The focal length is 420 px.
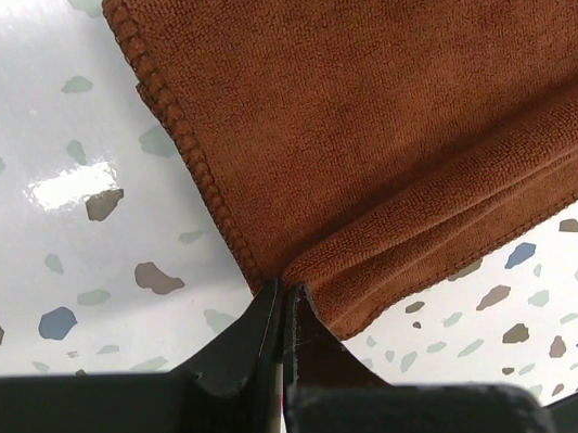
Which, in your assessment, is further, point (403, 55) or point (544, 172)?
point (544, 172)

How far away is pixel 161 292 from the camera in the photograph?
17.0 cm

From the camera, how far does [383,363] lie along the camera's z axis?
0.716ft

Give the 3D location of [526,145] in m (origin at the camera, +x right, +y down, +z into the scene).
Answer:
(0.090, -0.027, 0.154)

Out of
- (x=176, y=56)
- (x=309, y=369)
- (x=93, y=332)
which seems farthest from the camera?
(x=93, y=332)

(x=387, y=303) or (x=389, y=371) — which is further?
(x=389, y=371)

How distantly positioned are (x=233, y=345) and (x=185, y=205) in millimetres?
80

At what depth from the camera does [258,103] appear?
0.460 ft

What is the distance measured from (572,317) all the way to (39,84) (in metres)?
0.287

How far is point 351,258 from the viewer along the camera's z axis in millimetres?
157

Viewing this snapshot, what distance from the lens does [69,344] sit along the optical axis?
170 millimetres

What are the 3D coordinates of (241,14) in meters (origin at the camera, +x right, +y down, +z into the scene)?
(-0.014, -0.061, 0.128)

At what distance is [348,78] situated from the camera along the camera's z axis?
14.3 cm

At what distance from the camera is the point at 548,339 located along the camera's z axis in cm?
24.6

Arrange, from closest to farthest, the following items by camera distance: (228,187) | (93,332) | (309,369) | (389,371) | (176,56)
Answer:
(309,369) → (176,56) → (228,187) → (93,332) → (389,371)

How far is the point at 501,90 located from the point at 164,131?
125mm

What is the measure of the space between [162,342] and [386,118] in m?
0.128

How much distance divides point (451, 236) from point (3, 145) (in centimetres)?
16.5

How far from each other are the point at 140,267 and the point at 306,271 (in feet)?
0.207

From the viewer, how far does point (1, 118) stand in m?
0.131

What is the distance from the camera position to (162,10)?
12.1 centimetres

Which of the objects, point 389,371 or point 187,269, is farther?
point 389,371

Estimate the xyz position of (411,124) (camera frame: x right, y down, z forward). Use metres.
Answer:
(0.045, -0.034, 0.154)
